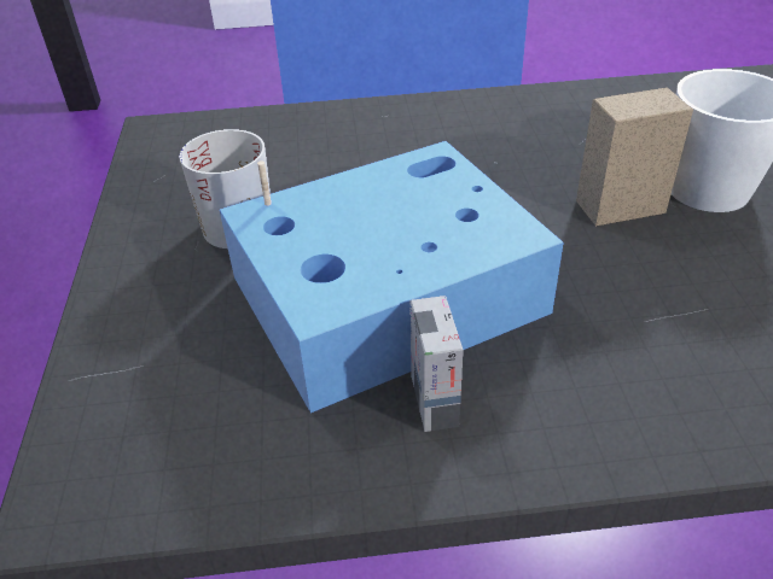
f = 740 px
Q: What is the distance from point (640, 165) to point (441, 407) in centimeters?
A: 26.7 centimeters
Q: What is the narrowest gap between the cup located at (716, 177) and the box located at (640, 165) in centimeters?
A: 0.8 centimeters
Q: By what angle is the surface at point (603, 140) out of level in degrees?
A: 90 deg
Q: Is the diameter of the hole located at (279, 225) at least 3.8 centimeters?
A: Nope
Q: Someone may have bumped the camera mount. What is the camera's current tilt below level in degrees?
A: 42 deg
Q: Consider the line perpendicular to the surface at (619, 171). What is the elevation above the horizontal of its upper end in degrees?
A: 0 deg
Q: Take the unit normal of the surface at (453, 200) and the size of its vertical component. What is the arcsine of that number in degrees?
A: 90 deg
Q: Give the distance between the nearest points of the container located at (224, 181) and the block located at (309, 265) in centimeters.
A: 2.9 centimeters
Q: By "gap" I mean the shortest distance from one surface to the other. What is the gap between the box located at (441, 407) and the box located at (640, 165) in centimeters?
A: 20.3 centimeters
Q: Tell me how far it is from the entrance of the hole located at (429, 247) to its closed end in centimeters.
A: 0.5 centimeters
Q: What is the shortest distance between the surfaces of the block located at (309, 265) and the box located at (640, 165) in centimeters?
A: 9.2 centimeters
